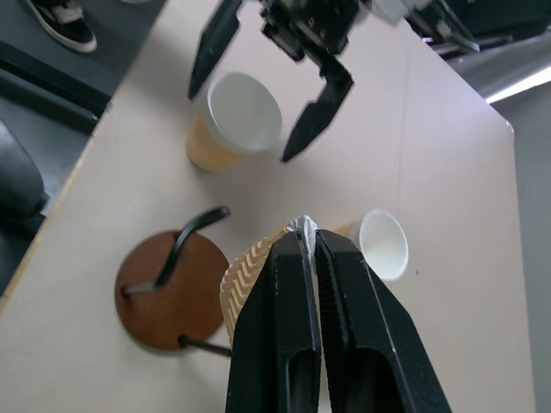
Question: If I'm looking through this camera, how far away is pixel (120, 121)? Tell me briefly.
Answer: It's 31.9 cm away.

Question: Which is the far one, pixel (142, 80) or pixel (362, 317)? Tell me briefly.
Answer: I think pixel (142, 80).

Question: Depth of pixel (202, 190) from the viewer? Tell me briefly.
Answer: Looks like 35.1 cm.

Question: Is pixel (159, 302) nearer the camera than pixel (389, 219), or is it the reverse? Tell me briefly.
Answer: The nearer one is pixel (159, 302).

Question: What's the distance to pixel (178, 118) from the camera position? Tell me briefly.
Answer: Its depth is about 35.4 cm.

Question: What's the spatial distance between pixel (362, 317) and pixel (178, 118)? Tell me briefly.
Answer: Straight line: 33.2 cm.

